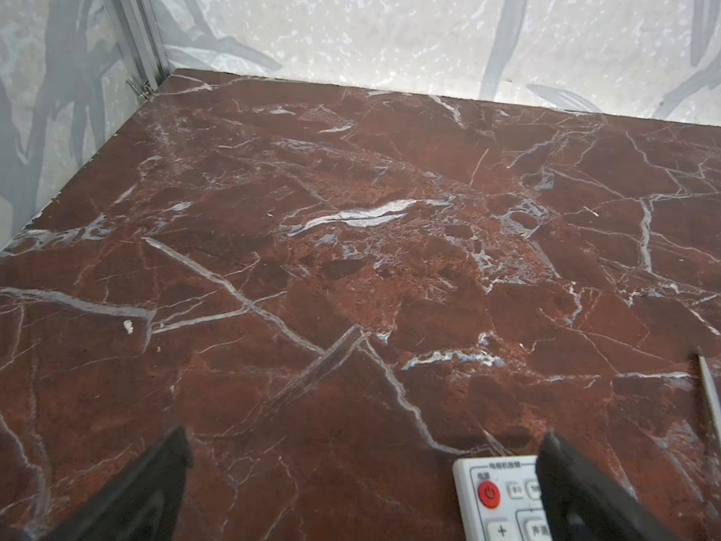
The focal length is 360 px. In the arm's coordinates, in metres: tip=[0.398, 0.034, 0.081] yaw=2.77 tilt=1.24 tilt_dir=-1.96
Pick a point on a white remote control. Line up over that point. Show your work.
White remote control: at (495, 482)
Going straight down, the gripper lands at: (349, 516)
Error right in the image ≈ 0.058 m
Error up in the image ≈ 0.008 m
Image right, in the arm's axes = (cos(yaw), sin(yaw)) = (cos(2.77), sin(2.77)) = (-0.932, 0.363)
Image up, in the arm's axes = (-sin(yaw), cos(yaw)) = (-0.363, -0.932)
Move = error right * image right + error up * image up = 0.058 * (-0.932, 0.363) + 0.008 * (-0.363, -0.932) = (-0.057, 0.014) m
New position = tip + move = (0.398, 0.034) + (-0.057, 0.014) = (0.341, 0.048) m
Length of the move = sqrt((-0.057)^2 + 0.014^2) = 0.059 m
Lined up already (within 0.02 m)? 0.059 >= 0.02, so no
